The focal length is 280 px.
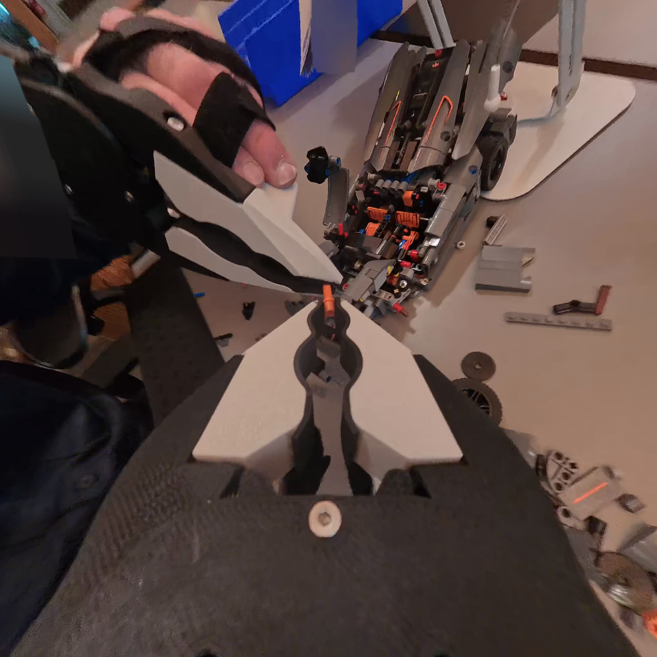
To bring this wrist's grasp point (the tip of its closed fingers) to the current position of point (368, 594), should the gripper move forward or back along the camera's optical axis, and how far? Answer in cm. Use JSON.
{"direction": "back", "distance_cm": 11.1}

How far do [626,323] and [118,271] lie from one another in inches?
29.38

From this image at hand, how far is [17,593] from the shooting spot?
19.4cm

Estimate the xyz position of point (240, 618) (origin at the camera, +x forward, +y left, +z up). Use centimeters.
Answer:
(3.9, 1.2, -4.1)

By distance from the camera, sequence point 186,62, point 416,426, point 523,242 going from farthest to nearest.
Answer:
1. point 523,242
2. point 186,62
3. point 416,426

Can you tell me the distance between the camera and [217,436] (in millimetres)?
68

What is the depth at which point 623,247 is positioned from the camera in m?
0.21

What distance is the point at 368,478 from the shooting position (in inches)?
8.72

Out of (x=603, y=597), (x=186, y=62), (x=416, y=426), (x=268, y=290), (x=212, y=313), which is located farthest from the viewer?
(x=212, y=313)

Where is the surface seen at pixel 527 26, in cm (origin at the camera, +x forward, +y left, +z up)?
(34.7, -25.1, 38.0)

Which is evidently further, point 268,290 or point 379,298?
point 268,290

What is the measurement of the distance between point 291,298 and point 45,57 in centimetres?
23.5

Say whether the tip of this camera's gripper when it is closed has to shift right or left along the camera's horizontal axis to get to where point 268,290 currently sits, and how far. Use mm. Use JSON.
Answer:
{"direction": "left", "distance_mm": 75}

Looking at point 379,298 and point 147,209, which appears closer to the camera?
point 147,209

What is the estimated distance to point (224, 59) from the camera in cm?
13.9

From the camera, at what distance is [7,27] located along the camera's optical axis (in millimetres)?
3118

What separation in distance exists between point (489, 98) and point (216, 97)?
0.611 ft

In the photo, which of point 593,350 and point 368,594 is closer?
point 368,594

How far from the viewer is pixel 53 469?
250 millimetres

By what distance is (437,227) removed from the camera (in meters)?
0.23

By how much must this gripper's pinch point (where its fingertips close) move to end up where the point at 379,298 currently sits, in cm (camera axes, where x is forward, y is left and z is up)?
(9.4, -4.6, 1.2)

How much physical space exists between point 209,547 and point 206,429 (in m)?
0.03

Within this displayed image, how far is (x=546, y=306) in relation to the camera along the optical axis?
22.1cm

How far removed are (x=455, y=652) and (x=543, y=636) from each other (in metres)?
0.01

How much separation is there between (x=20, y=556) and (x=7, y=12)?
18.720 ft

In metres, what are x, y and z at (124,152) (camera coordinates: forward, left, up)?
(0.121, 0.090, 0.077)

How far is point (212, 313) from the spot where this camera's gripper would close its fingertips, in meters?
0.26
